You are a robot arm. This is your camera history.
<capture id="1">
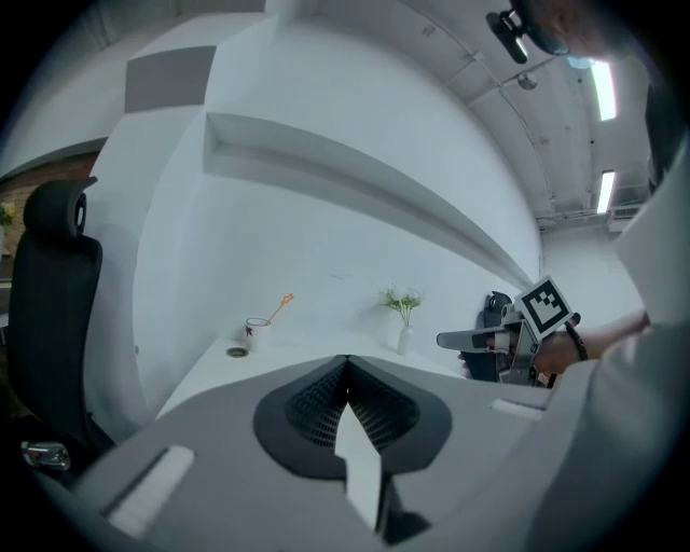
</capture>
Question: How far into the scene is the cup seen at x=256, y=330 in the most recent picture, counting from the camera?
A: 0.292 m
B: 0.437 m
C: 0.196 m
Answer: B

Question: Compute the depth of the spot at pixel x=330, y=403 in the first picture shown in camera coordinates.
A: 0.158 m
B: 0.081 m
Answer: B

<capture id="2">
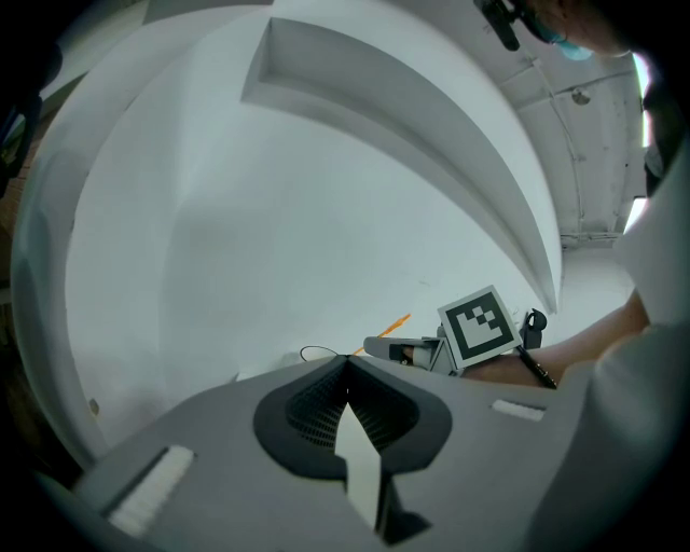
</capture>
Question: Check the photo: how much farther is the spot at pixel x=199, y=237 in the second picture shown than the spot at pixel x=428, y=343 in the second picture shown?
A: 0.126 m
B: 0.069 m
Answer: B

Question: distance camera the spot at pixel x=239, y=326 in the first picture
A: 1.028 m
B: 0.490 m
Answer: B

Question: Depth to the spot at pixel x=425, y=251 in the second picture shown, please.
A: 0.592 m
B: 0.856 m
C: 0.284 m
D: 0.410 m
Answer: D

